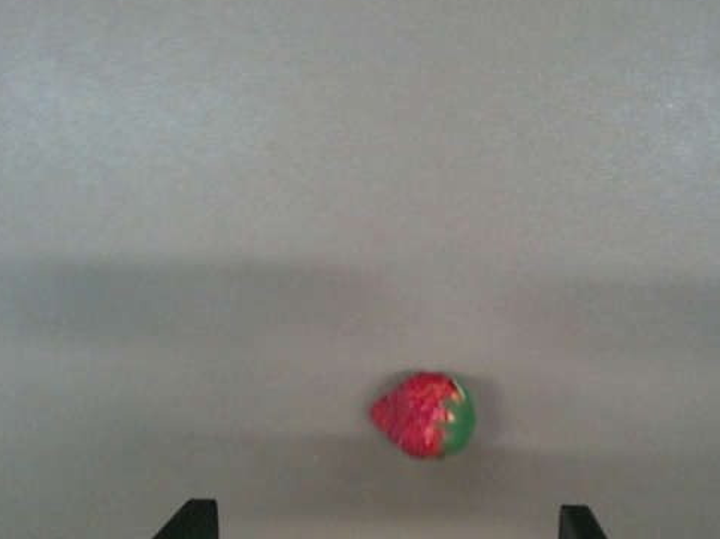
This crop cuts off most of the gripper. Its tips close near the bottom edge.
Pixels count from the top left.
fingertips—the strawberry located at <426, 415> distance? In cm, please. Round it. Number only. Answer: 5
